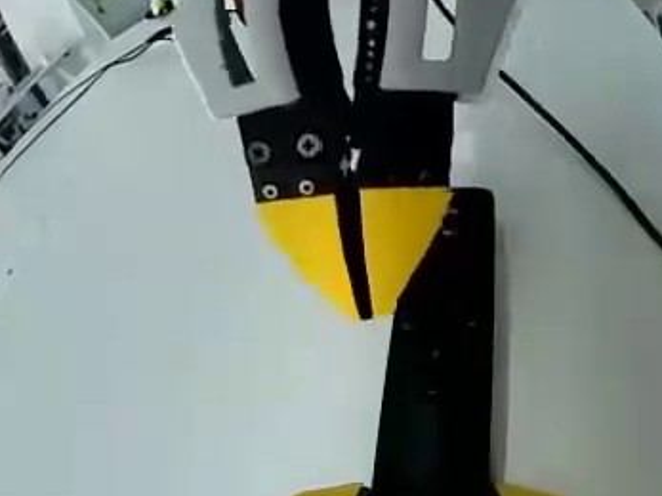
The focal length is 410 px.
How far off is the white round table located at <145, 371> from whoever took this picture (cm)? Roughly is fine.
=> 19
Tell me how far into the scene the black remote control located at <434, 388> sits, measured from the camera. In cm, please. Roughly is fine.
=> 13
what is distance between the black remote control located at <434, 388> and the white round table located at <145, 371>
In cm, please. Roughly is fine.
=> 15
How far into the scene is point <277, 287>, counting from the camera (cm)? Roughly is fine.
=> 19
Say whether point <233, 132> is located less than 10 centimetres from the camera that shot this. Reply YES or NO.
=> NO
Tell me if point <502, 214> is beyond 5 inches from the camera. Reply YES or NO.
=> YES
